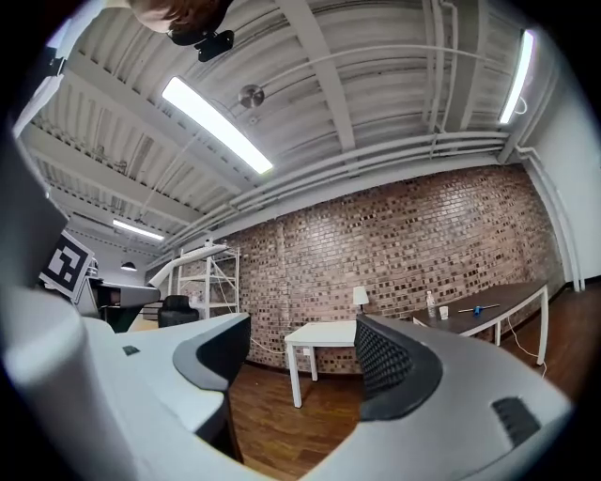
Question: camera to pixel (374, 238) distance pls
A rough figure will do.
Answer: 162cm

Question: From the camera, how far is the white table at (323, 335)? A rough figure will do.
Answer: 110cm

Question: Which of these is closer to the viewer: pixel (186, 211) or pixel (179, 278)?
Answer: pixel (179, 278)

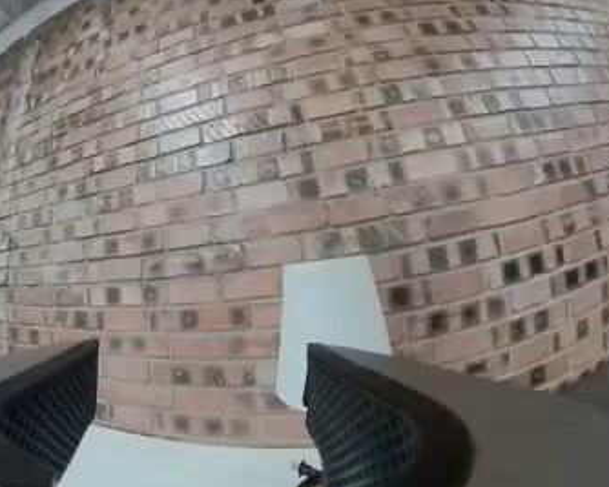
Question: camera to pixel (106, 227) distance pls
A rough figure will do.
Answer: 57cm

Question: From the camera, how far is pixel (407, 285)? A rough figure will do.
Answer: 57cm

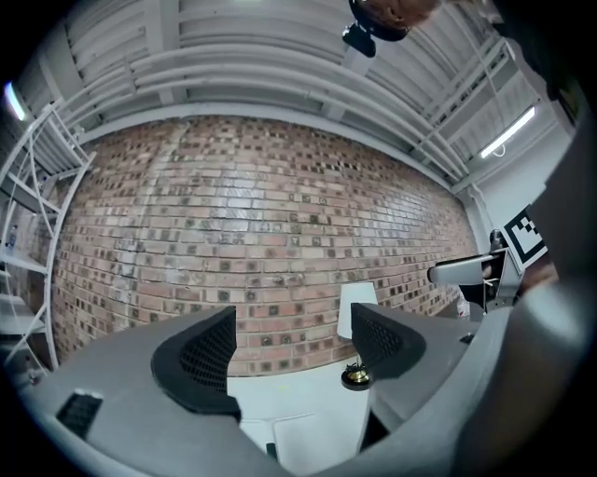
Question: camera to pixel (266, 152) distance pls
A rough figure will do.
Answer: 80cm

Question: From the camera, how far is pixel (252, 338)? A rough figure will do.
Answer: 48cm

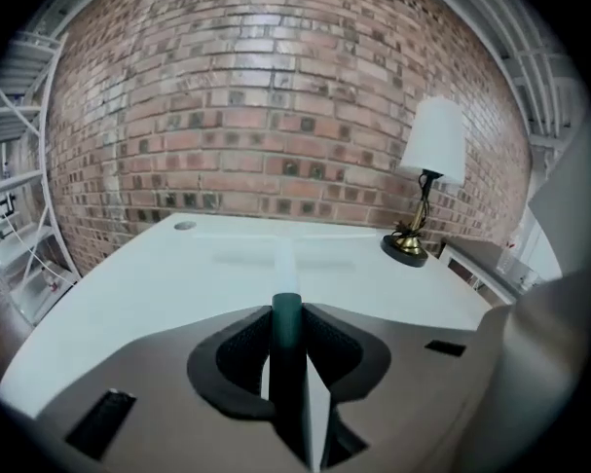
Question: camera to the blade at (284, 266) distance pls
A rough figure will do.
Answer: 26cm

Question: From the camera, how far is the handle at (286, 319)? A rough figure will do.
Answer: 10cm

